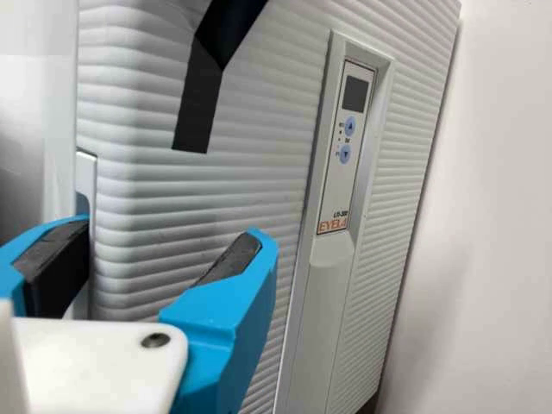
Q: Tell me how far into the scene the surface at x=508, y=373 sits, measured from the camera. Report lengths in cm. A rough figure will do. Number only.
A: 27
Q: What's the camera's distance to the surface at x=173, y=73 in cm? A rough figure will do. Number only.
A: 14
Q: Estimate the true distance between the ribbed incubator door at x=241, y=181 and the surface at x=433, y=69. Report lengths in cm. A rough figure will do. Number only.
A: 17
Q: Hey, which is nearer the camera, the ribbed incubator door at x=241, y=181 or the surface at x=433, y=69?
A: ribbed incubator door at x=241, y=181
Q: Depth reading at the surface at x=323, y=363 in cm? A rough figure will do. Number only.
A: 26
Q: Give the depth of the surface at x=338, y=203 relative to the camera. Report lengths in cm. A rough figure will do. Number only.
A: 23
